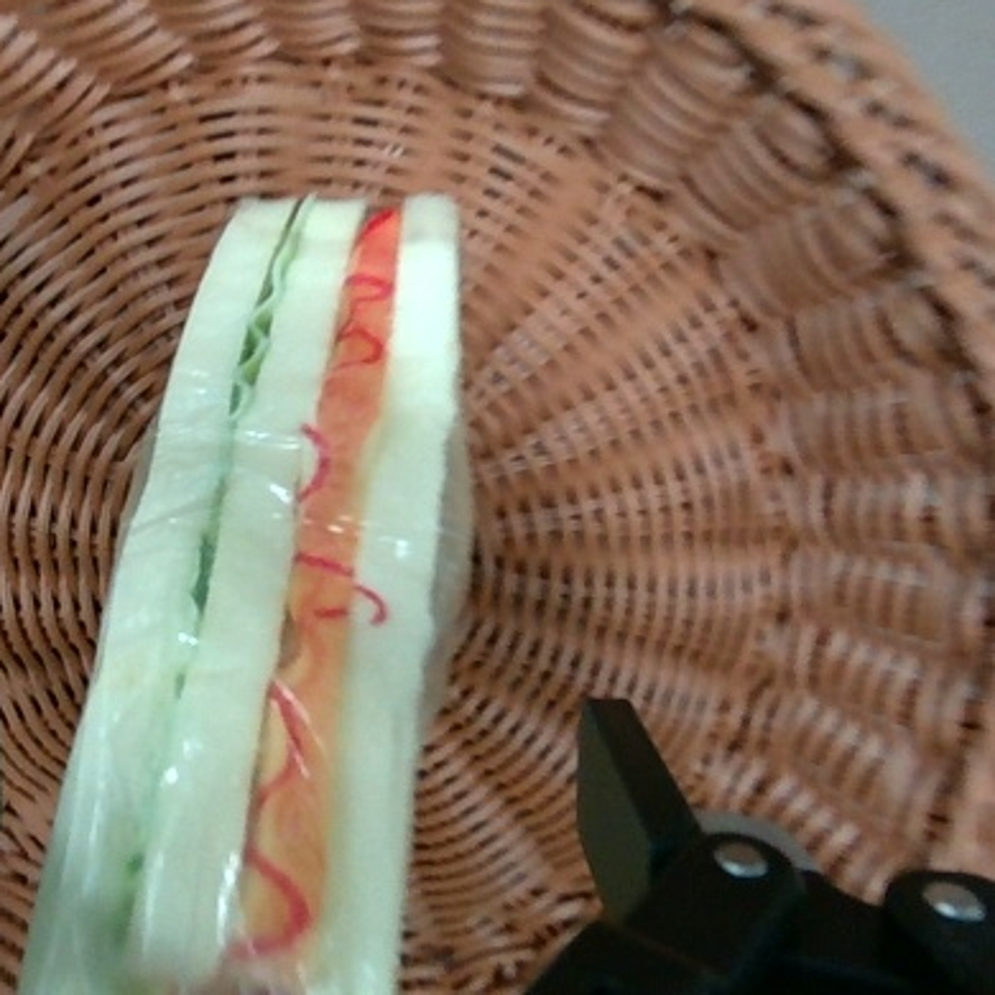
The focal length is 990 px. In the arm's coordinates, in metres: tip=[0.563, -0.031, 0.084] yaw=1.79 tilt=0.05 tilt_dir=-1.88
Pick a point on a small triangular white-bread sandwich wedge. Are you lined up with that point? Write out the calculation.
Small triangular white-bread sandwich wedge: at (287, 641)
Spot straight below the gripper: (296, 712)
Error right in the image ≈ 0.001 m
Error up in the image ≈ 0.020 m
Image right, in the arm's axes = (cos(yaw), sin(yaw)) = (cos(1.79), sin(1.79)) = (-0.217, 0.976)
Image up, in the arm's axes = (-sin(yaw), cos(yaw)) = (-0.976, -0.217)
Move = error right · image right + error up · image up = 0.001 · (-0.217, 0.976) + 0.020 · (-0.976, -0.217) = (-0.020, -0.003) m
Goal = tip + move = (0.563, -0.031) + (-0.020, -0.003) = (0.543, -0.034) m
Distance to move = √((-0.020)² + (-0.003)²) = 0.02022 m
Lined up (within 0.02 m)? 0.02022 ≥ 0.02, so no
